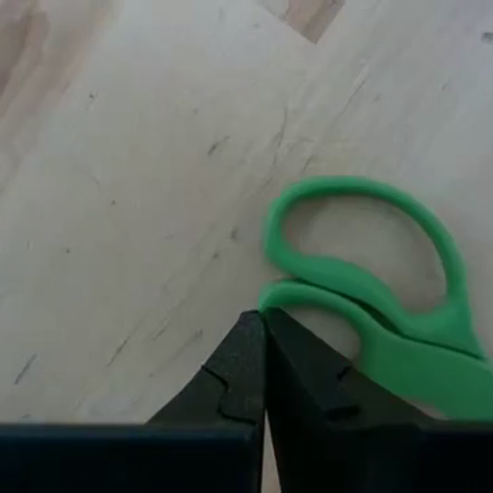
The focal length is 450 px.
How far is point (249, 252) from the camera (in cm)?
11.1
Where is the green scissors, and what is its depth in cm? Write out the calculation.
Location: (423, 360)
Endpoints: (268, 210), (478, 342)
Apparent span = sqrt((478 - 268)^2 + (342 - 210)^2) = 248 px
True span: about 6.3 cm
Depth = focal length * true span / apparent span = 450 * 6.3 / 248 = 11.4 cm
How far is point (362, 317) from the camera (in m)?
0.110
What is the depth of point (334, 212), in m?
0.111
